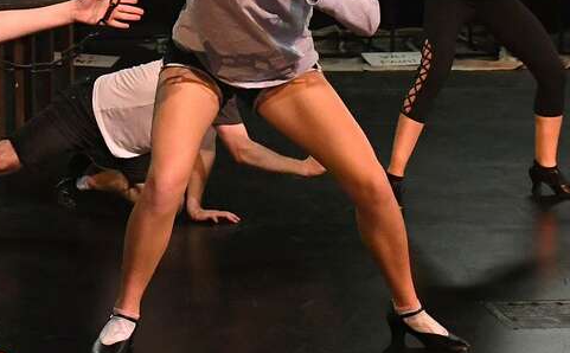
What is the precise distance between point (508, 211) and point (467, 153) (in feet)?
4.35

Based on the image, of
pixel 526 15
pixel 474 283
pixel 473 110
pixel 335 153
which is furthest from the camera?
pixel 473 110

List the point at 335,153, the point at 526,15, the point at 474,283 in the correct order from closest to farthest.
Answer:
the point at 335,153 < the point at 474,283 < the point at 526,15

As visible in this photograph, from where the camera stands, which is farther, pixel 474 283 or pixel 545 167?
pixel 545 167

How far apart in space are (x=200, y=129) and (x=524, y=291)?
1310mm

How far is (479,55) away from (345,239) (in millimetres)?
5868

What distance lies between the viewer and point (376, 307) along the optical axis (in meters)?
4.72

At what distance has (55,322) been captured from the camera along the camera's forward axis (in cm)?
458

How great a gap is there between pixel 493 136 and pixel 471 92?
1.66m

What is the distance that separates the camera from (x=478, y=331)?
14.7ft

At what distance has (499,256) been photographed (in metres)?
5.40

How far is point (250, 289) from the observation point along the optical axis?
4946 mm

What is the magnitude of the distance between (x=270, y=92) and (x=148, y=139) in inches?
64.9

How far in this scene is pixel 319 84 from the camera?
4.05 meters

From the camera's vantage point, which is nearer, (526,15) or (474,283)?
(474,283)

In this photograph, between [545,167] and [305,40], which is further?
[545,167]

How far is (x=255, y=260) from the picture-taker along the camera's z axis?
5338 mm

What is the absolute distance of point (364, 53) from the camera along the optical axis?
437 inches

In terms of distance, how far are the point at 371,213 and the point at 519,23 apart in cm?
221

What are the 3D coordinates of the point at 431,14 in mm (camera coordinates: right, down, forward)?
(533, -586, 6223)

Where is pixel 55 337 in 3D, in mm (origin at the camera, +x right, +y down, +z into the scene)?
(-588, 410, 4428)

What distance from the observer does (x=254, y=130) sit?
817cm

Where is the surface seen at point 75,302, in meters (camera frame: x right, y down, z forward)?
(-0.58, 0.35, 4.81)
